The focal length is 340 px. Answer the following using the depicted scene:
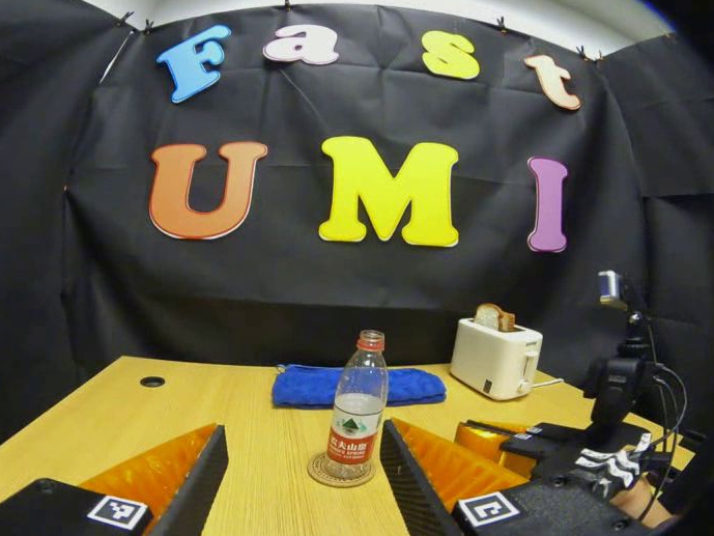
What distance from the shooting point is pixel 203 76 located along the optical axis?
2.451 ft

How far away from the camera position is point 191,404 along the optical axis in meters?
0.486

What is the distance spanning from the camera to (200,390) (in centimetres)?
55.1

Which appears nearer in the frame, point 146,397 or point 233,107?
point 146,397

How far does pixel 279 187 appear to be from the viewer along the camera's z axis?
78.6 centimetres

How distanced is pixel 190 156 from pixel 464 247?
0.761m

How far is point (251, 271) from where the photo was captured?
76.6 cm

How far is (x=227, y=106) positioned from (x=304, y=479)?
0.959 metres

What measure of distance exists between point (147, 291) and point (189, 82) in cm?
70.2

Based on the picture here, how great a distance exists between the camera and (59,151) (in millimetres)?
557

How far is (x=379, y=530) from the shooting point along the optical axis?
236mm

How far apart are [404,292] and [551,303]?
432 mm

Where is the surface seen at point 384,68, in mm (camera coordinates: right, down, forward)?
(109, -672, 822)

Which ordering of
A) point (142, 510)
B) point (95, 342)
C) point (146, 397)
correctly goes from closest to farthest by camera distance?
point (142, 510)
point (146, 397)
point (95, 342)

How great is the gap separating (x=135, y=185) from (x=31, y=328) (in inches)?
19.95

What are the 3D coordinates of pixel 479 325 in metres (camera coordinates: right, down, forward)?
(0.298, 0.149, 0.752)

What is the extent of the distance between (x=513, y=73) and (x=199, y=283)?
1196 mm

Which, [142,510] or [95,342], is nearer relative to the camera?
[142,510]

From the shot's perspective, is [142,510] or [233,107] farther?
[233,107]

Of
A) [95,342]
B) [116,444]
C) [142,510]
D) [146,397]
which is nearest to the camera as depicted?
[142,510]

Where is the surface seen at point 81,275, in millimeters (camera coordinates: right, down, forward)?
(-712, 6, 646)

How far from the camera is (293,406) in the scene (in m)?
0.535

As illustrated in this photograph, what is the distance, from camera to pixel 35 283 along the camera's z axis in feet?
1.714
